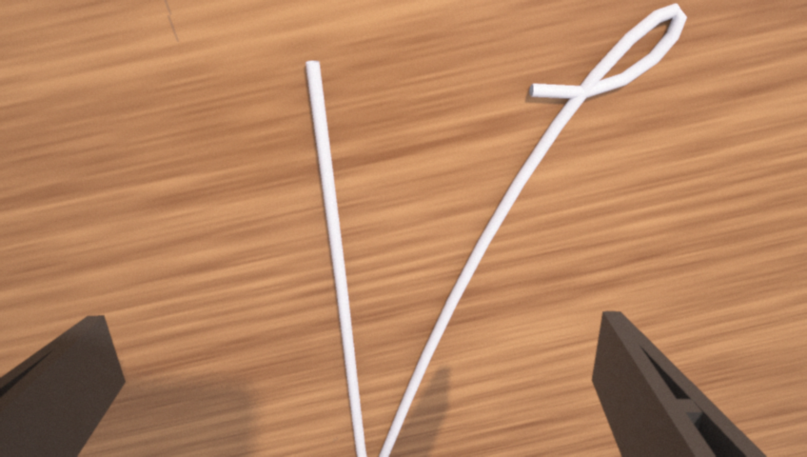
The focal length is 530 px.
1. Is point [374, 240] beyond where the jaws end up after a 33 millimeters advance along their pointing direction? Reply YES or NO.
YES
2. how far ahead of the gripper tips is point [501, 242] along its axis
Reply in plain English.
Point [501, 242]: 57 millimeters.
3. Sideways adjustment for point [396, 242]? Reply in plain English.
7 millimeters right, approximately.
4. Need the left-right offset of point [501, 242] wrt the fingertips. Reply in plain English.
About 38 millimeters right.
